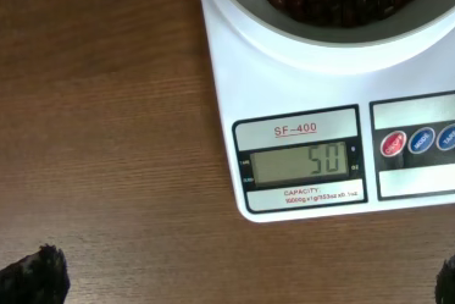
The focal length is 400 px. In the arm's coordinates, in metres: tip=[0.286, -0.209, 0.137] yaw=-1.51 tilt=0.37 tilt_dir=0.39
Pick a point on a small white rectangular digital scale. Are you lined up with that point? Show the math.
Small white rectangular digital scale: at (387, 139)
Spot straight below the gripper: (285, 172)
Offset right in the picture ≈ 0.054 m
Offset up in the picture ≈ 0.020 m
Picture right, in the arm's axes = (cos(yaw), sin(yaw)) = (cos(-1.51), sin(-1.51)) = (0.061, -0.998)
Picture up, in the arm's axes = (-sin(yaw), cos(yaw)) = (0.998, 0.061)
Move = offset right × picture right + offset up × picture up = 0.054 × (0.061, -0.998) + 0.020 × (0.998, 0.061) = (0.023, -0.053) m
Goal = tip + move = (0.286, -0.209) + (0.023, -0.053) = (0.309, -0.262) m
Length of the move = √(0.023² + (-0.053)²) = 0.058 m
Lined up (within 0.02 m)? 0.058 ≥ 0.02, so no
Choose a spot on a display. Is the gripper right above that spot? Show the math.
Display: at (303, 164)
Spot straight below the gripper: (285, 172)
Offset right in the picture ≈ 0.010 m
Offset up in the picture ≈ 0.004 m
Picture right, in the arm's axes = (cos(yaw), sin(yaw)) = (cos(-1.51), sin(-1.51)) = (0.061, -0.998)
Picture up, in the arm's axes = (-sin(yaw), cos(yaw)) = (0.998, 0.061)
Move = offset right × picture right + offset up × picture up = 0.010 × (0.061, -0.998) + 0.004 × (0.998, 0.061) = (0.005, -0.010) m
Goal = tip + move = (0.286, -0.209) + (0.005, -0.010) = (0.291, -0.219) m
Length of the move = √(0.005² + (-0.010)²) = 0.011 m
Lined up (within 0.02 m)? 0.011 < 0.02, so yes
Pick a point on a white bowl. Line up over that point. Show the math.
White bowl: at (442, 6)
Spot straight below the gripper: (285, 172)
Offset right in the picture ≈ 0.061 m
Offset up in the picture ≈ 0.075 m
Picture right, in the arm's axes = (cos(yaw), sin(yaw)) = (cos(-1.51), sin(-1.51)) = (0.061, -0.998)
Picture up, in the arm's axes = (-sin(yaw), cos(yaw)) = (0.998, 0.061)
Move = offset right × picture right + offset up × picture up = 0.061 × (0.061, -0.998) + 0.075 × (0.998, 0.061) = (0.079, -0.056) m
Goal = tip + move = (0.286, -0.209) + (0.079, -0.056) = (0.365, -0.265) m
Length of the move = √(0.079² + (-0.056)²) = 0.097 m
Lined up before the move (within 0.02 m)? 0.097 ≥ 0.02, so no
